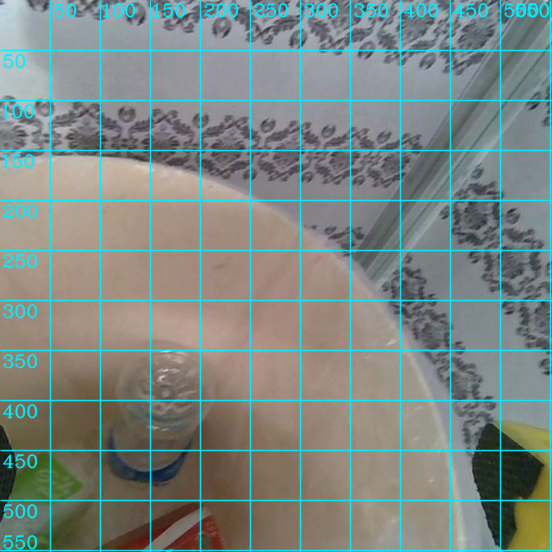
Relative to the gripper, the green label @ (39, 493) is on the left.
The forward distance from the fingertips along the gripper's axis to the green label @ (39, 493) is 0.166 m.
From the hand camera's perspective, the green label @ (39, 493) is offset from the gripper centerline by 0.221 m down.
